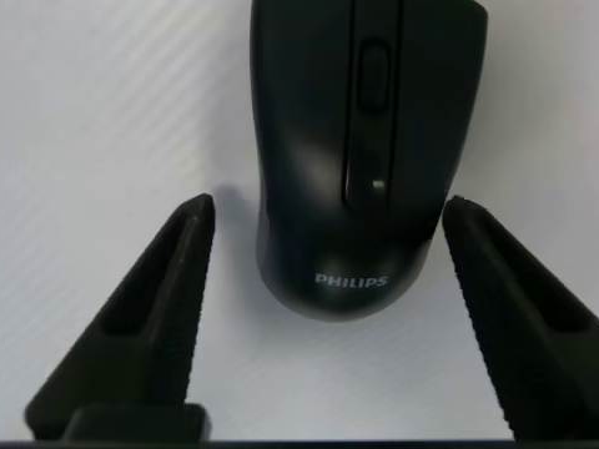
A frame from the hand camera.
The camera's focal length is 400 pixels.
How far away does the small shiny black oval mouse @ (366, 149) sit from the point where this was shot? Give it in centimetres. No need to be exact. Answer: 10
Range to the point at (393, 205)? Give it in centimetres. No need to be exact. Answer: 10
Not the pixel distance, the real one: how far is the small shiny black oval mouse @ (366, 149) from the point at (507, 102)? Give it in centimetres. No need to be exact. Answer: 6
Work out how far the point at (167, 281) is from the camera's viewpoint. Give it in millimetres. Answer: 89
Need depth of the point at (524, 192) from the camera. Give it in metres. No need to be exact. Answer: 0.14
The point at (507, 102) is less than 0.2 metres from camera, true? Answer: Yes.
